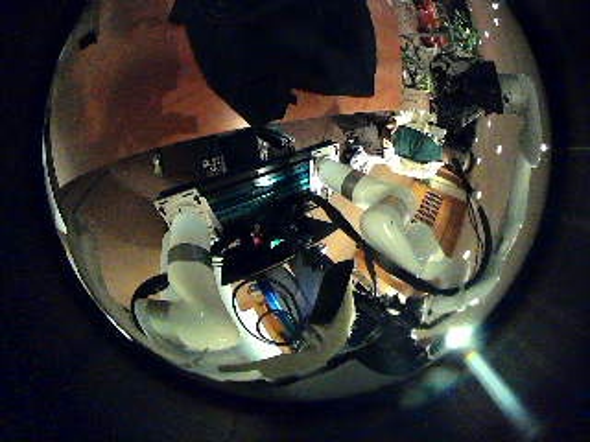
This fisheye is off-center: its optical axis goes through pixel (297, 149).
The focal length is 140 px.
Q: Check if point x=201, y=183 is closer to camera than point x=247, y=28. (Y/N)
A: N
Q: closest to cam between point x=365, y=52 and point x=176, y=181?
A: Point x=365, y=52 is closest.
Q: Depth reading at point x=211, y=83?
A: It's roughly 8.2 inches from the lens.
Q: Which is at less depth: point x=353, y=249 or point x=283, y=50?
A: It's point x=283, y=50.
